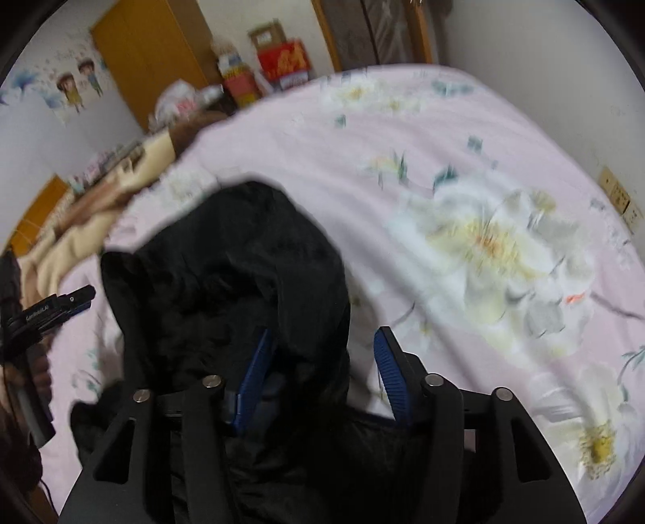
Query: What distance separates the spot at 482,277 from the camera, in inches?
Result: Its depth is about 6.7 inches.
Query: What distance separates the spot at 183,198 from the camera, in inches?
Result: Its depth is about 16.5 inches.
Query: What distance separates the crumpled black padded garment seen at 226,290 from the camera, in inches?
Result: Its depth is about 9.3 inches.
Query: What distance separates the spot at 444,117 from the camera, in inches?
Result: Its depth is about 12.1 inches.
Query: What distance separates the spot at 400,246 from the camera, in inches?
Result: Its depth is about 8.5 inches.
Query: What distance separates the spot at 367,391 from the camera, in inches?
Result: Its depth is about 6.6 inches.
